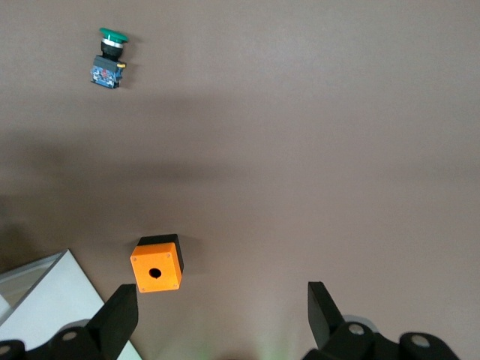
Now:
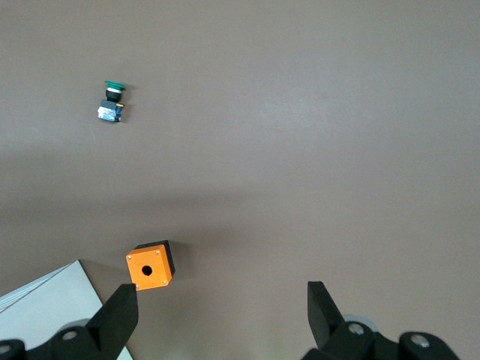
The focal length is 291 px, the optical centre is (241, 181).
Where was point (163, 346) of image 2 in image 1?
[166, 335]
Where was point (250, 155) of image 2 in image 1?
[286, 145]
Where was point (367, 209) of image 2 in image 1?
[408, 216]
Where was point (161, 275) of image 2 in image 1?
[172, 278]
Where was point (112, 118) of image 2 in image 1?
[110, 84]
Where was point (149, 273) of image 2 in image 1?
[158, 275]
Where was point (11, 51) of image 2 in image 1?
out of view
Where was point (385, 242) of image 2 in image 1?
[418, 250]
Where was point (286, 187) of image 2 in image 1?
[324, 185]
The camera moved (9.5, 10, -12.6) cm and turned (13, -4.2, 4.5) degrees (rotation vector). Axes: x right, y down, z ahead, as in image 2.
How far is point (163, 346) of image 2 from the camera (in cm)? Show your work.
Match in image 1: (166, 335)
Lens distortion: small
Corrected for the turn = (166, 335) rotated by (-13, 4.2, -4.5) degrees = (195, 435)
Shift in y = 435 - 346 = 89 px
Pixels from centre = 435 - 181 = 254 px
Depth = (focal length × move down - pixels from centre × move ahead) / shift = (291 × 10 - 254 × (-12.6)) / 89 = (2910 - (-3200.4)) / 89 = 6110.4 / 89 = 68.7 cm
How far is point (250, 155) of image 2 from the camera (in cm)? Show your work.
Match in image 1: (286, 145)
Lens distortion: small
Corrected for the turn = (286, 145) rotated by (-13, 4.2, -4.5) degrees = (308, 207)
Shift in x = 308 - 250 = 58 px
Pixels from centre = 308 - 241 = 67 px
Depth = (focal length × move right - pixels from centre × move ahead) / shift = (291 × 9.5 - 67 × (-12.6)) / 58 = (2764.5 - (-844.2)) / 58 = 3608.7 / 58 = 62.2 cm
